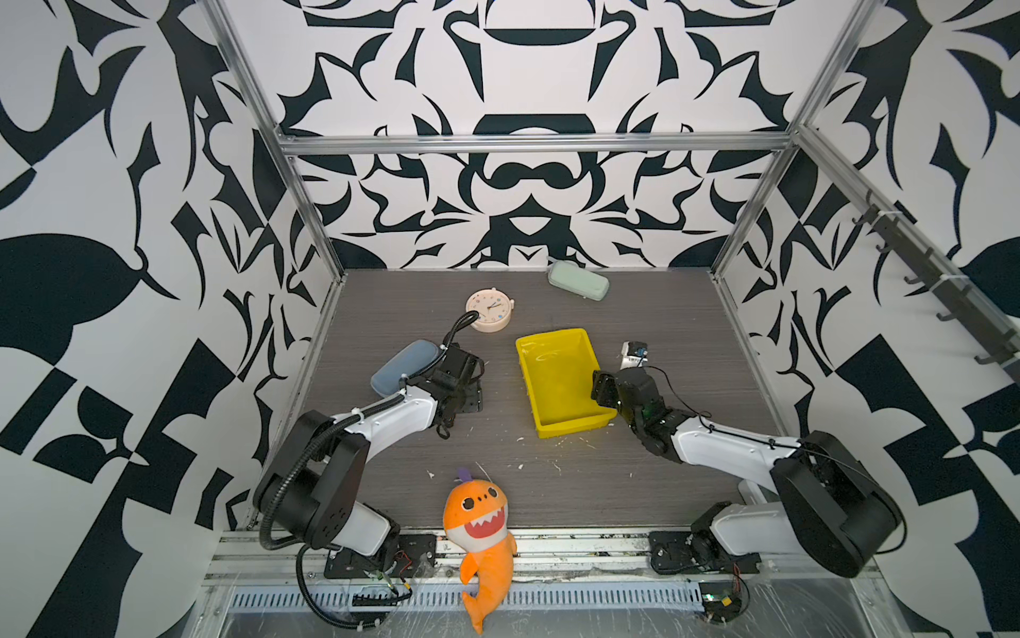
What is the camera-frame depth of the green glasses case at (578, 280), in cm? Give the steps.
Real size ≈ 18.8 cm
Edges: (548, 268), (608, 292)
Size in the image = √((608 − 548)² + (292 − 268)²) = 65 px
Focal length ≈ 400 px
Distance = focal length × real size ÷ size in the image = 400 × 18.8 ÷ 65 = 115.7 cm
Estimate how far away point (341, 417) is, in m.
0.50
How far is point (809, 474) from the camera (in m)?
0.45
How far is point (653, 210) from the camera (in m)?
1.14
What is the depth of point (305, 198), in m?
1.05
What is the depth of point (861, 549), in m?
0.42
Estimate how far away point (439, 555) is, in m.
0.76
